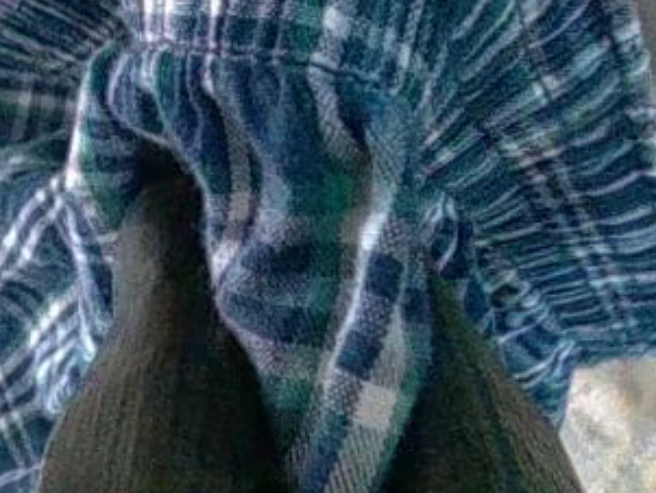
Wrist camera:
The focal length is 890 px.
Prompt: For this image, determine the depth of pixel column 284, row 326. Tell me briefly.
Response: Depth: 6 cm.

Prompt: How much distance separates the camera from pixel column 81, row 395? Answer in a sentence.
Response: The depth is 6 cm.

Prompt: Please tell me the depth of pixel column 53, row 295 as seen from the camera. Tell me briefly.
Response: About 13 cm.

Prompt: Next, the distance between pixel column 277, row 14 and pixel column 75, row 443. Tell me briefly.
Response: 4 cm or so.

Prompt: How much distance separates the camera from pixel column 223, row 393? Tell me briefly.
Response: 6 cm or so.

